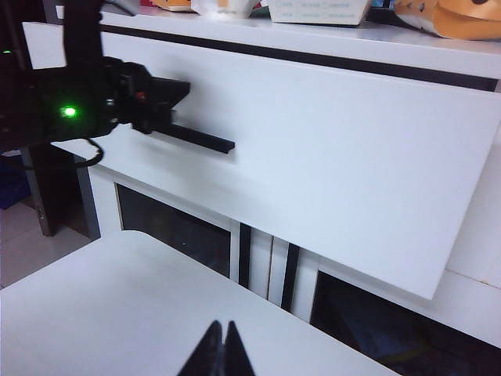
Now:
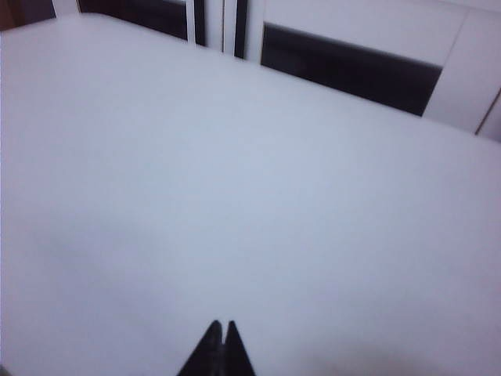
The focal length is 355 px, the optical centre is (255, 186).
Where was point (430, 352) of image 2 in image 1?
out of view
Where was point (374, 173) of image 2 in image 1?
out of view
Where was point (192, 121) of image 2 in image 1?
out of view
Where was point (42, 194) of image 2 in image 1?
out of view
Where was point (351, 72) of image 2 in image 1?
[431, 345]
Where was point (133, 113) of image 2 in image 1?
out of view
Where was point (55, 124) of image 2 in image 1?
out of view
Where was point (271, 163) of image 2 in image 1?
out of view
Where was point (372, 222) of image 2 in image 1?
out of view
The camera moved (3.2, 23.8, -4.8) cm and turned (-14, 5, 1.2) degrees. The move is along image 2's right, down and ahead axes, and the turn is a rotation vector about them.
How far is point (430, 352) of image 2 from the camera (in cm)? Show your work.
Match in image 1: out of view, so can't triangulate
Estimated depth ≈ 22.0 cm
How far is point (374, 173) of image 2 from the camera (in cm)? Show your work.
Match in image 1: out of view, so can't triangulate
Estimated depth ≈ 35.3 cm
